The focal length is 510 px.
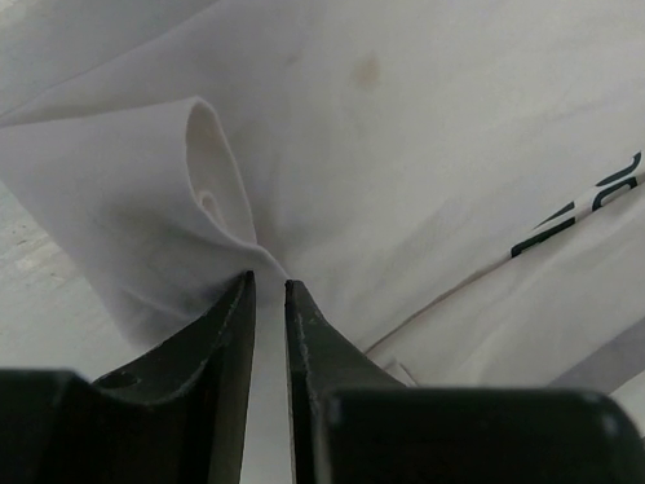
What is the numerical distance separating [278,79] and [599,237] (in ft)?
0.48

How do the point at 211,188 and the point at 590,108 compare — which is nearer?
the point at 211,188

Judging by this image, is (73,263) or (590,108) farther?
(590,108)

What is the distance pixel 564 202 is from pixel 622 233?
3.8cm

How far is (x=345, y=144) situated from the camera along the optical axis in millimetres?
147

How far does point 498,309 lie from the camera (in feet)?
0.68

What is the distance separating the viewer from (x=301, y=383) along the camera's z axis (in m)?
0.07

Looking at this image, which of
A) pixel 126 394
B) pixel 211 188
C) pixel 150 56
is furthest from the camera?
pixel 211 188

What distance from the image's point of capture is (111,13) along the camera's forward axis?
0.11 metres

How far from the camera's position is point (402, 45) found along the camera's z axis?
0.456ft

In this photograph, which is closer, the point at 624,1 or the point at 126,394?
the point at 126,394

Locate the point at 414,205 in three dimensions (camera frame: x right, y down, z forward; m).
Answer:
(0.030, -0.012, 0.167)

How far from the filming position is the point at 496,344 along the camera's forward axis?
8.60 inches

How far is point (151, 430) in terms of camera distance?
0.05 meters

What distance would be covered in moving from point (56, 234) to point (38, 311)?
0.03m

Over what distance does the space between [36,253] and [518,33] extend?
0.15 meters

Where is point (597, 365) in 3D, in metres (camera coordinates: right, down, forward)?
(0.139, 0.062, 0.265)

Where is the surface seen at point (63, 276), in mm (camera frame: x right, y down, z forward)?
(-72, 10, 137)

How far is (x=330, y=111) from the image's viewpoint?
14.1 centimetres

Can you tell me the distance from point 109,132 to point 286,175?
0.05 m

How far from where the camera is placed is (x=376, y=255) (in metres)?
0.17

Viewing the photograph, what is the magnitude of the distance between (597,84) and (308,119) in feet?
0.33

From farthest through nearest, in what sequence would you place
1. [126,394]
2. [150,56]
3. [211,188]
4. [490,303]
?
1. [490,303]
2. [211,188]
3. [150,56]
4. [126,394]
